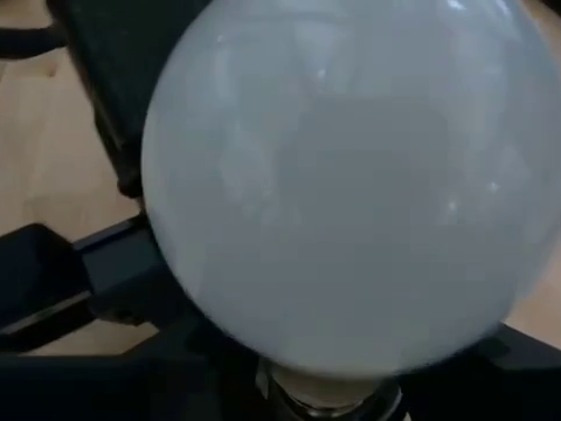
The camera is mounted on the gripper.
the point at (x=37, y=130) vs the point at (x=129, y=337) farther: the point at (x=37, y=130)
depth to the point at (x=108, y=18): 7.7 centimeters
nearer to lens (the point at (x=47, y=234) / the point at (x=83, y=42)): the point at (x=83, y=42)
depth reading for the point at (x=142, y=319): 12.3 centimeters
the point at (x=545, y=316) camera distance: 19.0 centimeters
